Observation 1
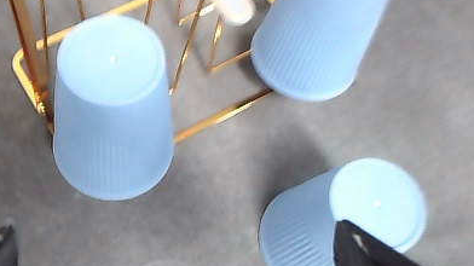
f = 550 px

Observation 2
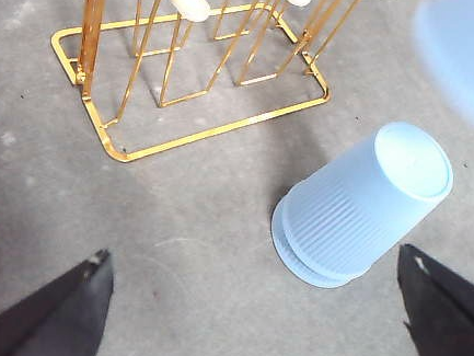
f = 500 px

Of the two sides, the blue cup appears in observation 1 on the left.
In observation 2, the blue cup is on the right.
